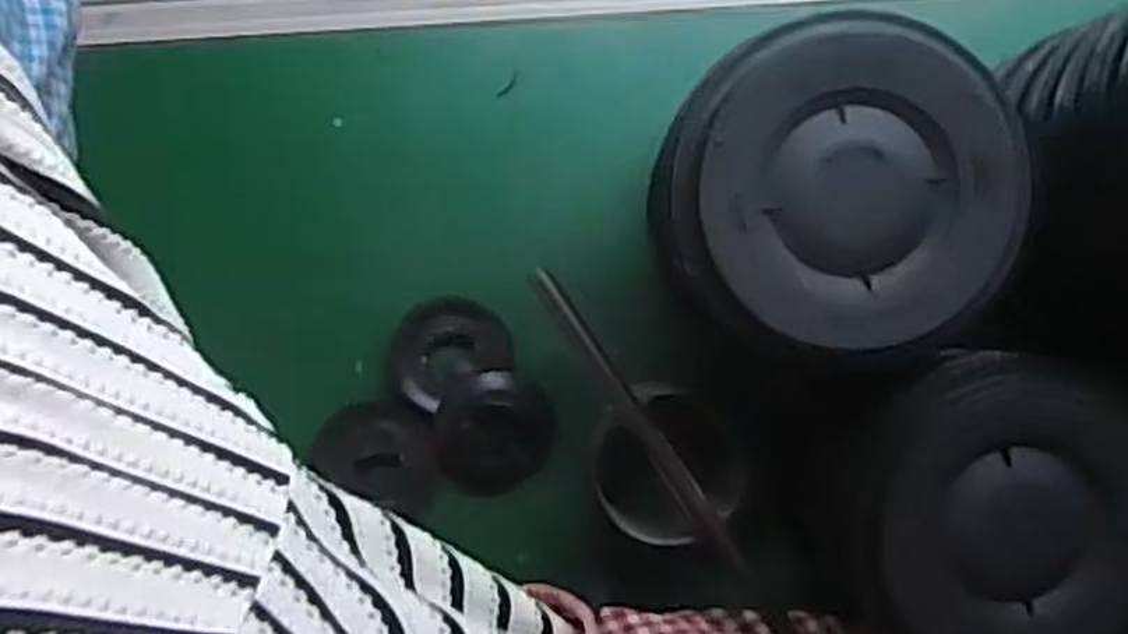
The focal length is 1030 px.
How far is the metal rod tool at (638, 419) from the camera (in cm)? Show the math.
Edges: (532, 273), (744, 571)
Actual span across the view ≈ 16.6 cm
Span in the image = √((744 − 532)² + (571 − 273)²) = 366 px
Distance from the camera = focal length × actual span ÷ span in the image = 1030 × 16.6 ÷ 366 = 46.7 cm
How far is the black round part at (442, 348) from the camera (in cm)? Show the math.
Edges: (386, 382), (501, 318)
Actual span across the view ≈ 6.6 cm
Span in the image = √((501 − 386)² + (382 − 318)²) = 132 px
Distance from the camera = focal length × actual span ÷ span in the image = 1030 × 6.6 ÷ 132 = 51.5 cm
